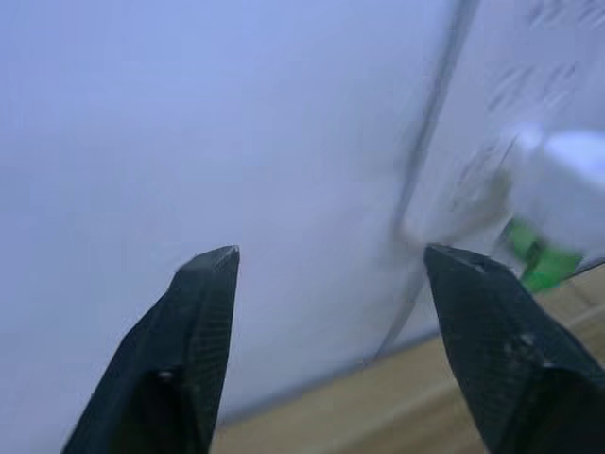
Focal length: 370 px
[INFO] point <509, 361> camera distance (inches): 2.5
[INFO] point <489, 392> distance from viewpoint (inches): 2.6
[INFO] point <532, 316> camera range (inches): 2.6
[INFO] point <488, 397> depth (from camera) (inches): 2.6
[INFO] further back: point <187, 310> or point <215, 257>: point <215, 257>
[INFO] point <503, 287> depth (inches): 2.8
